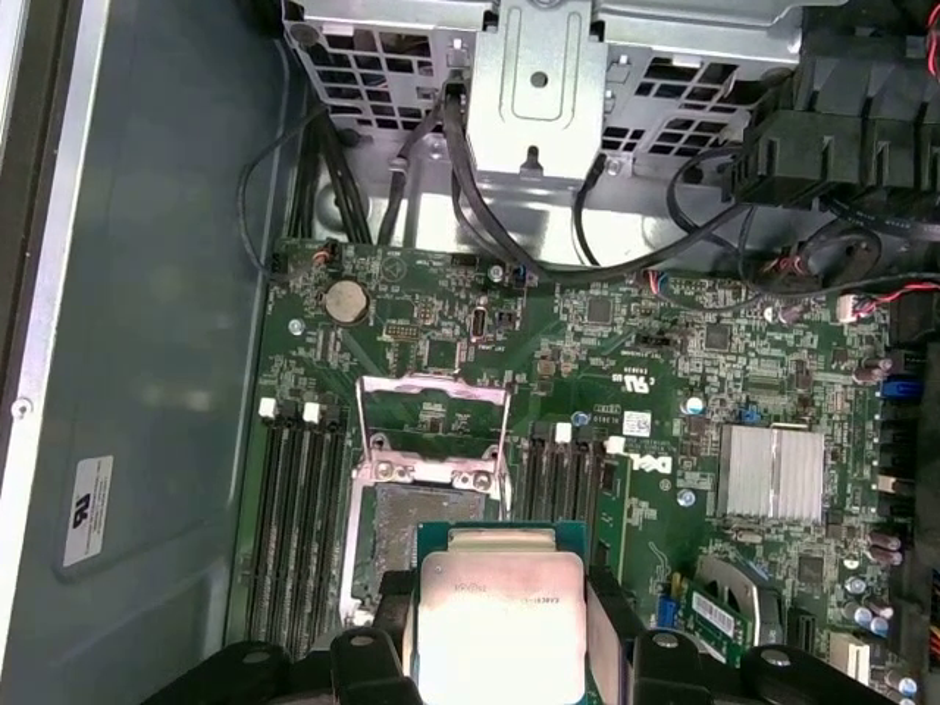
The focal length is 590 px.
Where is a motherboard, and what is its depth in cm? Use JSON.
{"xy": [710, 444], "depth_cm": 27.8}
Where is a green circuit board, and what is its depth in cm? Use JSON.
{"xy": [608, 360], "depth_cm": 28.2}
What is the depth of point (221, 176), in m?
0.228
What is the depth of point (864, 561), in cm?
27.2
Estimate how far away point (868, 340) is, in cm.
28.2
